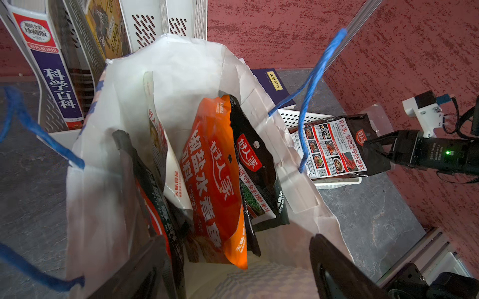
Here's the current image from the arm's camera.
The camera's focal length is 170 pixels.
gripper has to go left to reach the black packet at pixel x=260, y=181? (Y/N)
N
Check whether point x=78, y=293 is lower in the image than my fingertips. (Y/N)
Y.
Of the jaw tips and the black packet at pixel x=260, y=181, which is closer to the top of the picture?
The black packet at pixel x=260, y=181 is nearer the top of the picture than the jaw tips.
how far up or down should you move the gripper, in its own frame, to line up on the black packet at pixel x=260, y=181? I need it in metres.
You'd move 0.033 m down.
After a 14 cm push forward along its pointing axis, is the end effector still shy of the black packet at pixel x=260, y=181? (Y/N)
N
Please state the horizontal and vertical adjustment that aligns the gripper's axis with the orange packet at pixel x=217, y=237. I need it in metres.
Shift 0.024 m left and 0.086 m down.
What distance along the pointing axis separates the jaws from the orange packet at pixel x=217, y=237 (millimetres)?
Approximately 68 mm.
